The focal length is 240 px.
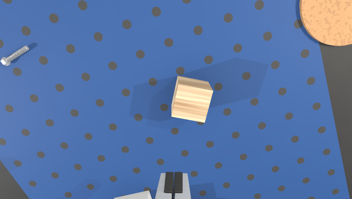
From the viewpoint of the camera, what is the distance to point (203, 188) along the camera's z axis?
12.29 inches

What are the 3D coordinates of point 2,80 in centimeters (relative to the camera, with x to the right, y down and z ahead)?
(-18.8, -2.0, 26.1)

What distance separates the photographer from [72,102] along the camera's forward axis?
27.0 cm

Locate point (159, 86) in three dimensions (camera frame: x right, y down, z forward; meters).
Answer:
(-0.018, -0.014, 0.266)

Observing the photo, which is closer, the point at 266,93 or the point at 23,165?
the point at 266,93

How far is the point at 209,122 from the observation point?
0.281 m

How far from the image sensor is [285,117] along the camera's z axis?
28.0 cm

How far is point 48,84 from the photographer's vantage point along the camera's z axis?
263 millimetres

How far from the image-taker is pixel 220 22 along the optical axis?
0.801 feet

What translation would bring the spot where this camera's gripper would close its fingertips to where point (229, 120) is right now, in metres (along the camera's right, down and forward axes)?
(0.064, -0.032, 0.111)

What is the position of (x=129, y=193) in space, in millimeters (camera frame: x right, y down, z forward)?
(-60, 123, 313)

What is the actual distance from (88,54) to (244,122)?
0.190m

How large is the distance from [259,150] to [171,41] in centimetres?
17.0

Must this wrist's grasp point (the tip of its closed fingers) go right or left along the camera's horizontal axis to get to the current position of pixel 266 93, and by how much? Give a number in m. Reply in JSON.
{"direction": "right", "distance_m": 0.103}

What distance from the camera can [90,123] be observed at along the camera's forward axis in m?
0.279

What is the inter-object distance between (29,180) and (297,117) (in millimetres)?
338

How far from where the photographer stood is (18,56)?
249 mm

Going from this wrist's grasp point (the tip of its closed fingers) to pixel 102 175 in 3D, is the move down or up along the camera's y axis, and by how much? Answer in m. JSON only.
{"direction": "down", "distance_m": 0.040}

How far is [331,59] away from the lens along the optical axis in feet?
0.849

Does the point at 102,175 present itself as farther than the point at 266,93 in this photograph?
Yes

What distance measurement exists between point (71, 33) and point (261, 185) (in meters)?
0.291

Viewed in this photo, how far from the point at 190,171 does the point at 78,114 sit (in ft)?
0.499

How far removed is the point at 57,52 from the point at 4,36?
5.4 cm

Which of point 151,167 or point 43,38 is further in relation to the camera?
point 151,167

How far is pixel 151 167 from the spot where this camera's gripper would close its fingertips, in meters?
0.138
